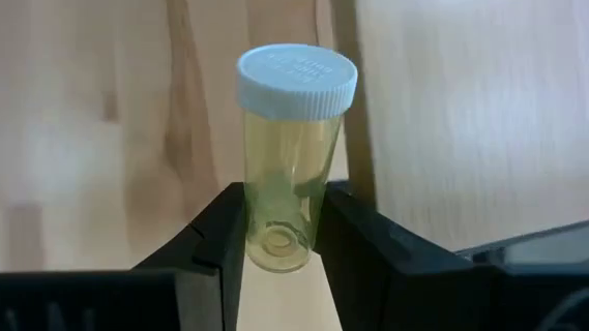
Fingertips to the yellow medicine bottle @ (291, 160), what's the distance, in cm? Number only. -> 3.4
